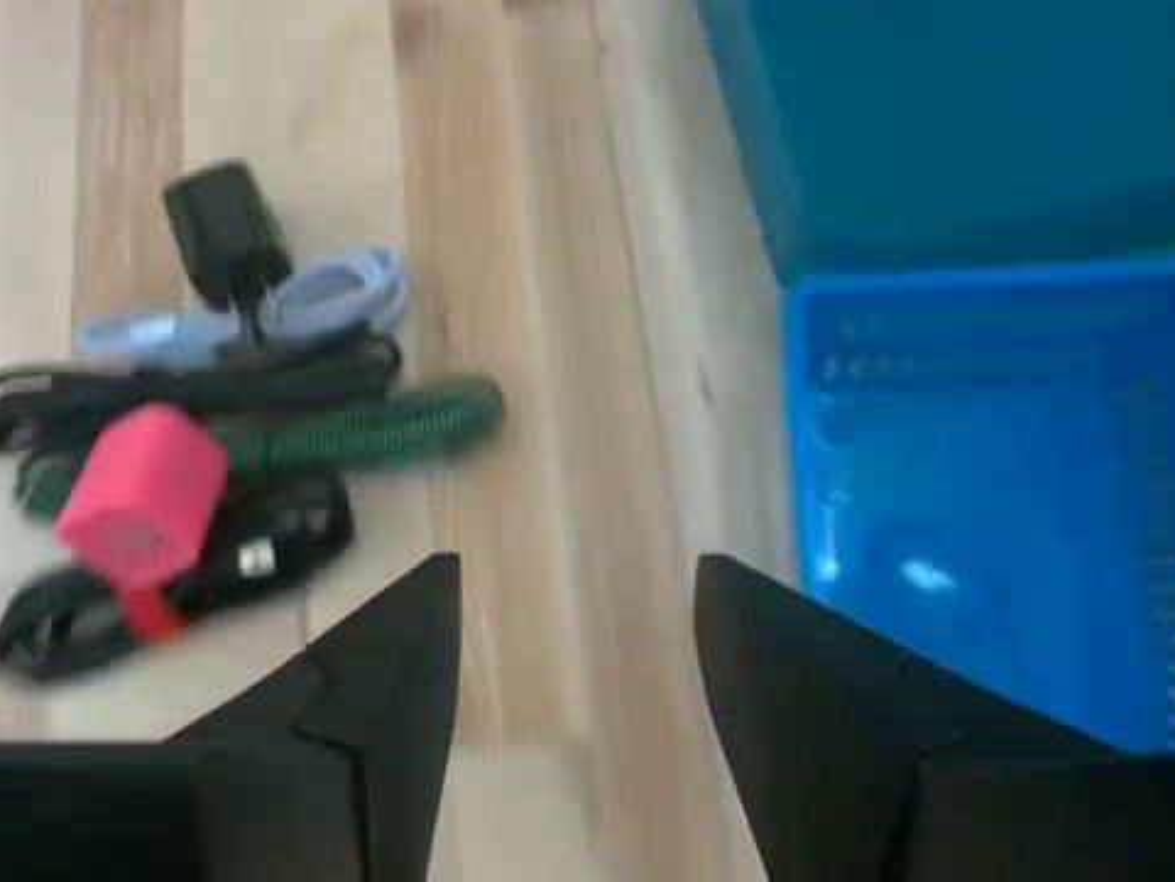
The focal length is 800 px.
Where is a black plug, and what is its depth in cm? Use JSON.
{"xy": [221, 226], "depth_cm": 26.3}
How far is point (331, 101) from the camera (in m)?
0.306
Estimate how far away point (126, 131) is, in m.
0.317
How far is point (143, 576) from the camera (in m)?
0.235
